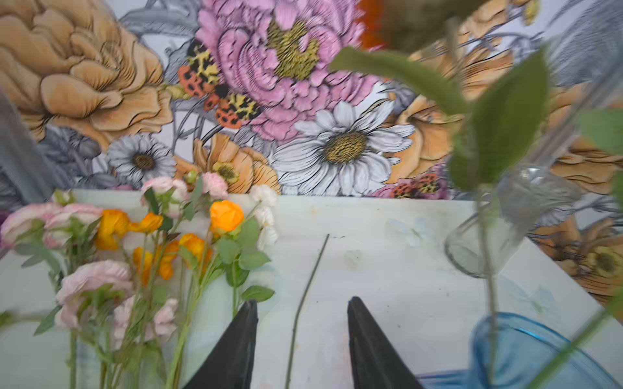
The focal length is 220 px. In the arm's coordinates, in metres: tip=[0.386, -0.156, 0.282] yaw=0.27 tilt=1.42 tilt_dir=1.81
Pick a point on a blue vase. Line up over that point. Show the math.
Blue vase: at (529, 343)
Where the gripper would land: below the image
Gap right in the image ≈ 0.176 m
Gap up in the image ≈ 0.018 m
Image right, in the arm's axes = (cos(yaw), sin(yaw)) = (cos(0.27), sin(0.27)) = (0.964, 0.267)
Image up, in the arm's axes = (-sin(yaw), cos(yaw)) = (-0.267, 0.964)
Move = gap right * image right + gap up * image up = 0.176 * (0.964, 0.267) + 0.018 * (-0.267, 0.964) = (0.165, 0.064) m
Goal = tip + move = (0.386, -0.156) + (0.165, 0.064) = (0.551, -0.092) m
Distance to move = sqrt(0.165^2 + 0.064^2) = 0.177 m
Lined up before moving (within 0.02 m)? 0.177 >= 0.02, so no
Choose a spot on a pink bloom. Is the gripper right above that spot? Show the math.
Pink bloom: at (215, 185)
Where the gripper would land: below the image
Gap right in the image ≈ -0.145 m
Gap up in the image ≈ 0.317 m
Image right, in the arm's axes = (cos(yaw), sin(yaw)) = (cos(0.27), sin(0.27)) = (0.964, 0.267)
Image up, in the arm's axes = (-sin(yaw), cos(yaw)) = (-0.267, 0.964)
Move = gap right * image right + gap up * image up = -0.145 * (0.964, 0.267) + 0.317 * (-0.267, 0.964) = (-0.224, 0.267) m
Goal = tip + move = (0.386, -0.156) + (-0.224, 0.267) = (0.162, 0.111) m
Distance to move = sqrt((-0.224)^2 + 0.267^2) = 0.349 m
Lined up (within 0.02 m)? 0.349 >= 0.02, so no
